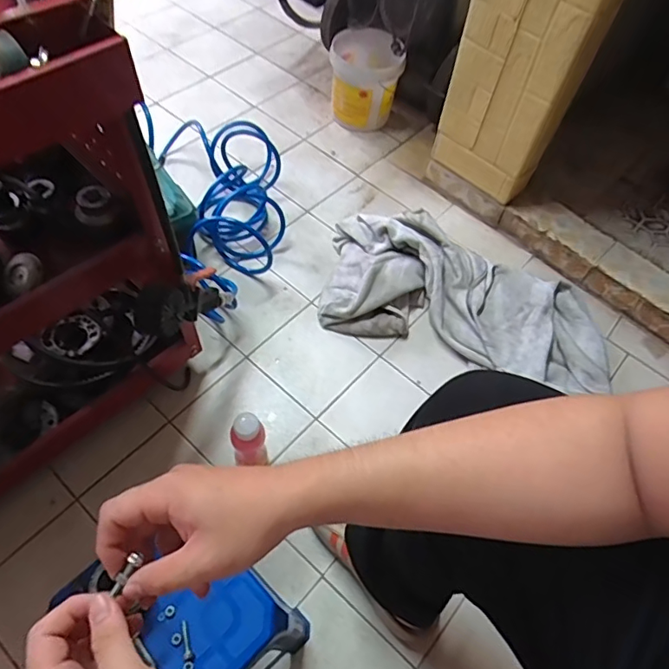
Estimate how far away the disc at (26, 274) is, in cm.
68.4
